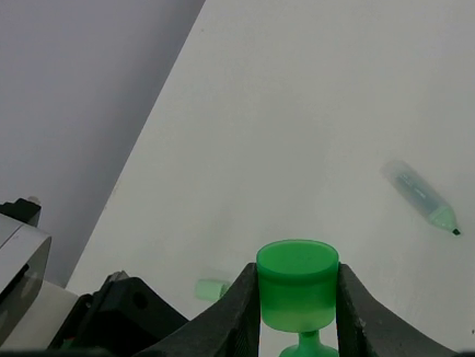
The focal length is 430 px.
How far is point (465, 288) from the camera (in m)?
0.388
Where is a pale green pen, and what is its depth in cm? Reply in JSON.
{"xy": [419, 196], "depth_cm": 42.5}
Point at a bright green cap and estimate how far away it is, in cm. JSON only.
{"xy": [298, 284], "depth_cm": 13.4}
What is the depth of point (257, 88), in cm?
58.3
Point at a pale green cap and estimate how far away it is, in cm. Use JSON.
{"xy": [213, 287], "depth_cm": 48.8}
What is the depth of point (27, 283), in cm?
14.6
